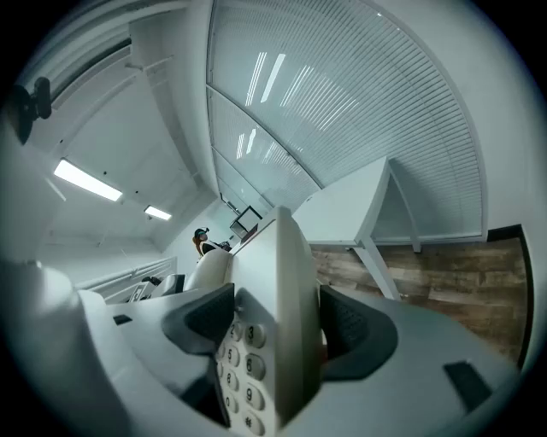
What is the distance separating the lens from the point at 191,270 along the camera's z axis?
416.5 centimetres

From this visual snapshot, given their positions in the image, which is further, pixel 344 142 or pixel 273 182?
pixel 273 182

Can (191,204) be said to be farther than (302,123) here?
Yes

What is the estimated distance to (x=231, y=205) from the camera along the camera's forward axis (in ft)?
15.312

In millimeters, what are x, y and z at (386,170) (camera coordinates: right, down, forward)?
(557, -245, 503)

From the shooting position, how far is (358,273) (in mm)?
992

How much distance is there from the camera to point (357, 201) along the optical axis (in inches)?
19.25

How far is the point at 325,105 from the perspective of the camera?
1.922 ft

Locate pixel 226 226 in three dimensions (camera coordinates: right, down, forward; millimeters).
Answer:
(-1861, 287, 4801)

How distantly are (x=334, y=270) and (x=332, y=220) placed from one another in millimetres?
991

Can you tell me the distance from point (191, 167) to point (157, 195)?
53.66 inches

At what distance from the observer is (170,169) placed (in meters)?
2.841

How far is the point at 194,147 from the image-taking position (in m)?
2.550

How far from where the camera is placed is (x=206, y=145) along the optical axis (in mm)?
2010

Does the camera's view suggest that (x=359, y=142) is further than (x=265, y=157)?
No

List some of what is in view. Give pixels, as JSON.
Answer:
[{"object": "telephone", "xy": [274, 316]}]

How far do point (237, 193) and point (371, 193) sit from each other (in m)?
2.892

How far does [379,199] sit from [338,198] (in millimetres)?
250
